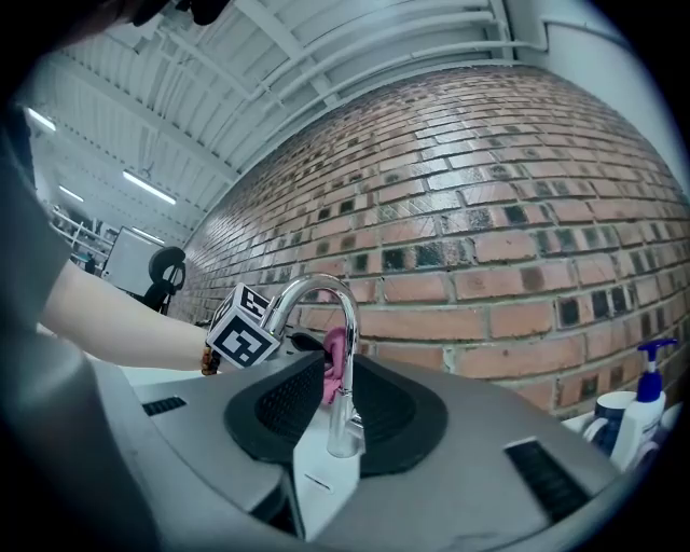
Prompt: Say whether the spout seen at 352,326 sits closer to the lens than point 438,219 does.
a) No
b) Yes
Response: b

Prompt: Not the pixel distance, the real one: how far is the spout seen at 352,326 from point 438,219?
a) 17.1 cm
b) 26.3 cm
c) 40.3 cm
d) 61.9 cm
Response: b

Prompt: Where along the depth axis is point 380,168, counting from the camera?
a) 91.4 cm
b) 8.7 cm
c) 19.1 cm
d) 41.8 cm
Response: d

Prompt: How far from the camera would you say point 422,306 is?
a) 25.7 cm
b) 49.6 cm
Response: a

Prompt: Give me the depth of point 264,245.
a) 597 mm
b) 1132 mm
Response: a

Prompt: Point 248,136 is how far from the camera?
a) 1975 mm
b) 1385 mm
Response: b

